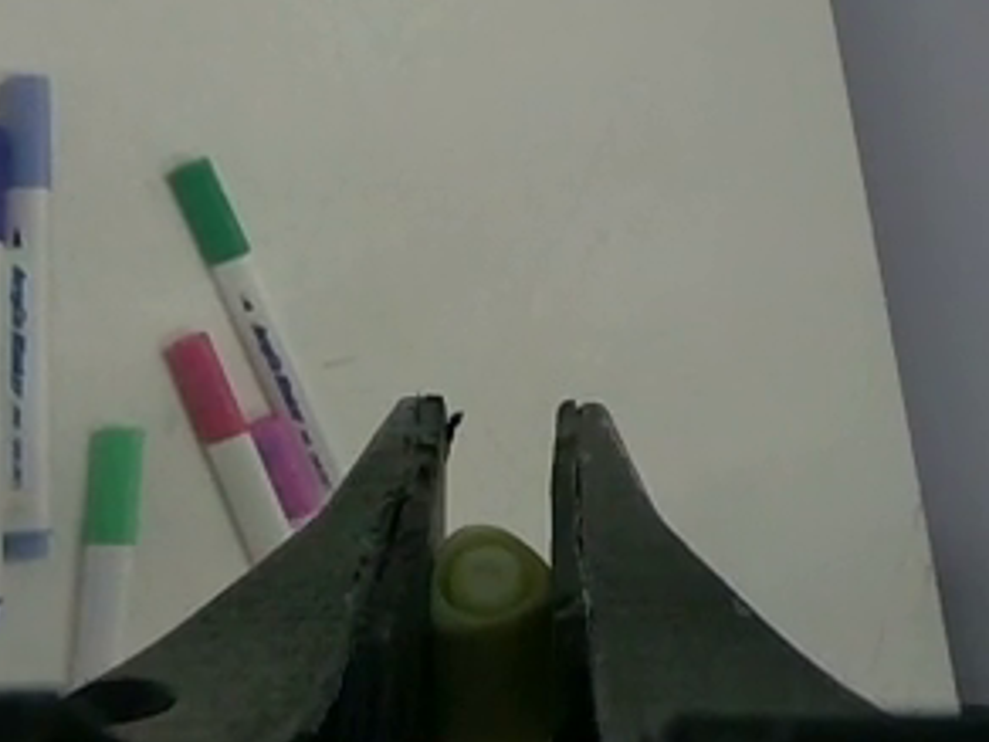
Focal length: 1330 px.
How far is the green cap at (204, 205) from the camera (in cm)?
37.6
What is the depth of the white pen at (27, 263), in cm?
34.0
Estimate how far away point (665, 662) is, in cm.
7.8
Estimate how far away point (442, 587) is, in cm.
12.1
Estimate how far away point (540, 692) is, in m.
0.122
